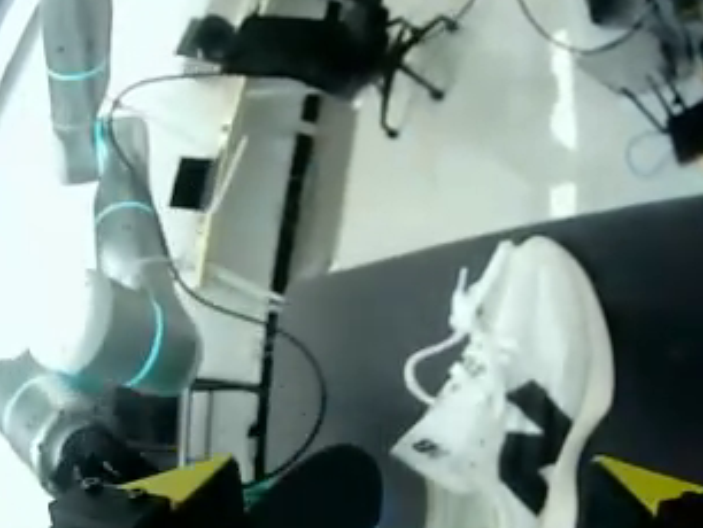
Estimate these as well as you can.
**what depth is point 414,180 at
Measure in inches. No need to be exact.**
85 in from the camera.

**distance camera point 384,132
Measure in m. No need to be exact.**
Approximately 2.48 m.

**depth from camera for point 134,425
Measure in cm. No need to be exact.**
Roughly 249 cm.

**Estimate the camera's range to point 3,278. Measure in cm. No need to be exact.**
It's about 255 cm away.

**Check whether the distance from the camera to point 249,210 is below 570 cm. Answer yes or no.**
Yes

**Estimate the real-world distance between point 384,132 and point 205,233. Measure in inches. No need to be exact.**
Estimated: 45 in.

